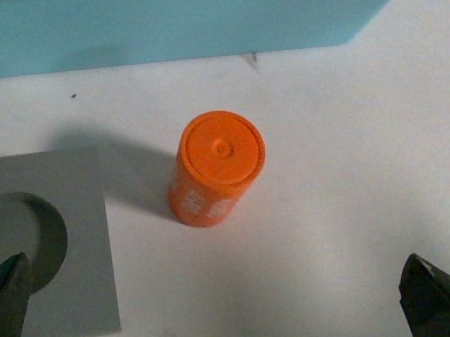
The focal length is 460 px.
Along the viewing direction, how far away is the orange cylinder? Use mm.
232 mm.

How much do the fingers need to go left or right to get in line with the orange cylinder? Use mm.
21 mm right.

